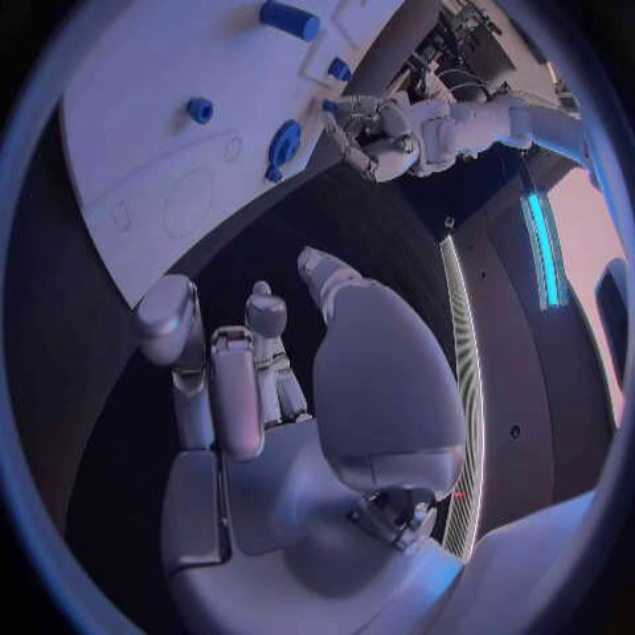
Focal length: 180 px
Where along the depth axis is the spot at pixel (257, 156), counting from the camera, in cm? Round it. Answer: 18 centimeters
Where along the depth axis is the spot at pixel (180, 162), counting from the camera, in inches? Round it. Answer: 4 inches
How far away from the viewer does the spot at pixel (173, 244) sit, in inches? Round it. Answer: 6 inches
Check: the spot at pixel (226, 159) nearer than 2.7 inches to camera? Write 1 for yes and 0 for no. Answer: 0
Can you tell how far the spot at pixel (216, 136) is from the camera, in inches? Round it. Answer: 4 inches
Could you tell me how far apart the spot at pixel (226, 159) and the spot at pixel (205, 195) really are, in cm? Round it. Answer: 4 centimeters
